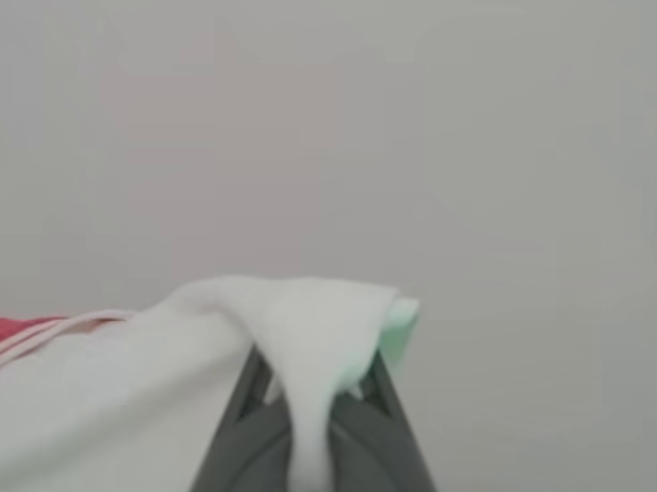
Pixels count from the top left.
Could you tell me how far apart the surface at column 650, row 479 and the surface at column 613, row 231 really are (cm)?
24.5 cm
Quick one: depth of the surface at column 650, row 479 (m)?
0.588 m
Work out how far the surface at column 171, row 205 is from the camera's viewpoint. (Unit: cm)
53.5 cm
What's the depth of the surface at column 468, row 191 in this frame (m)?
0.483 m
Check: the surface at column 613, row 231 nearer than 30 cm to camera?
nope
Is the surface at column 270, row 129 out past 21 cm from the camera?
yep
